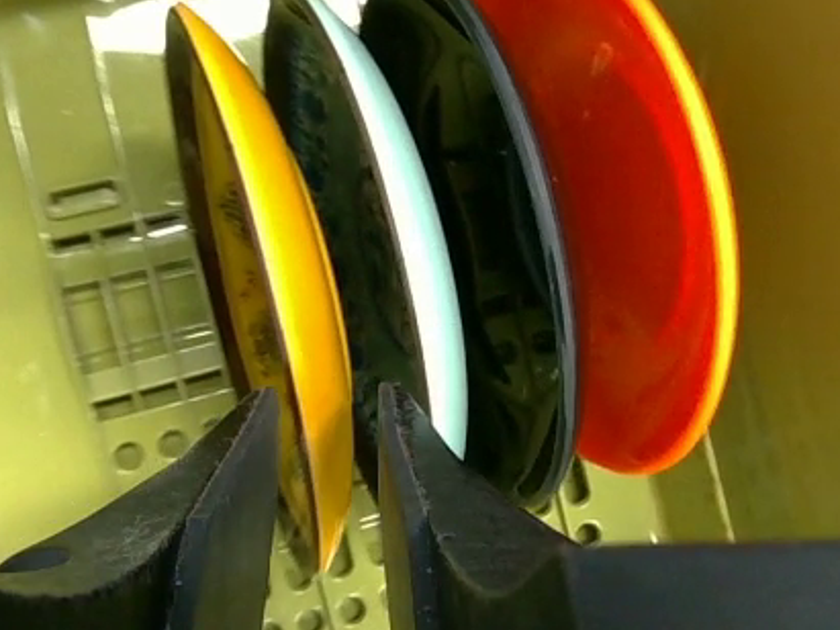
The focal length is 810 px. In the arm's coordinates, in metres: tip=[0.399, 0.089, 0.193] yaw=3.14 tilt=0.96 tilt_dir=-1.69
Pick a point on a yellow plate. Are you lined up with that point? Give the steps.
Yellow plate: pixel (266, 268)
Spot straight below the gripper: (325, 404)
Gap right in the image ≈ -0.011 m
Gap up in the image ≈ 0.024 m
Image right, in the arm's axes = (cos(yaw), sin(yaw)) = (cos(3.14), sin(3.14)) = (-1.000, 0.002)
Image up, in the arm's axes = (-sin(yaw), cos(yaw)) = (-0.002, -1.000)
Move = gap right × image right + gap up × image up = -0.011 × (-1.000, 0.002) + 0.024 × (-0.002, -1.000) = (0.011, -0.024) m
Goal = tip + move = (0.399, 0.089) + (0.011, -0.024) = (0.410, 0.065) m
Length of the move = √(0.011² + (-0.024)²) = 0.026 m
Lined up (within 0.02 m)? 0.026 ≥ 0.02, so no
